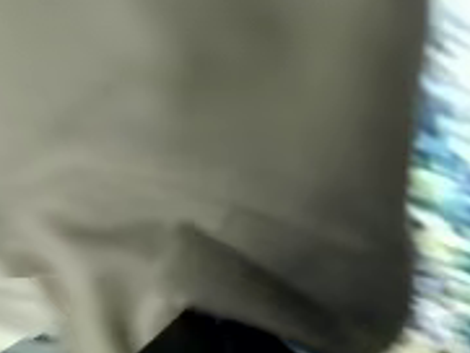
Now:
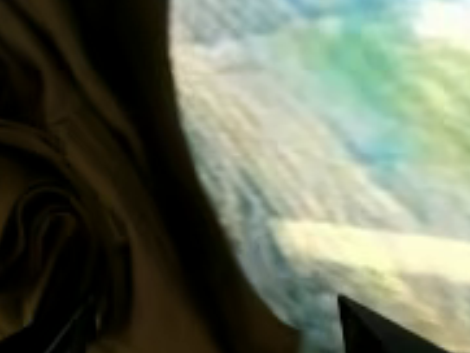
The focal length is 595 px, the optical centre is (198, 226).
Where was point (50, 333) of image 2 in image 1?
on the gripper
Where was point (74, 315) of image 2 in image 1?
on the gripper
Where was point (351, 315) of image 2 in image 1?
on the gripper
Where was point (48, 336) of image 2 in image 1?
on the gripper
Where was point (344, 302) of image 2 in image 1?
on the gripper
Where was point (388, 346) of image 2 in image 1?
on the gripper
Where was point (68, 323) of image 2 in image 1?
on the gripper
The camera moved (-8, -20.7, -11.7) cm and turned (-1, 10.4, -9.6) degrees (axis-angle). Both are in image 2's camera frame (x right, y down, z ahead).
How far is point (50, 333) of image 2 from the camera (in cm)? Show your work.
Same point in image 1: it moves with the camera, so can't triangulate
Depth by eye ≈ 16.0 cm
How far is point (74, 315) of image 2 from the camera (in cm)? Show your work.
Same point in image 1: it moves with the camera, so can't triangulate
Depth by eye ≈ 17.4 cm
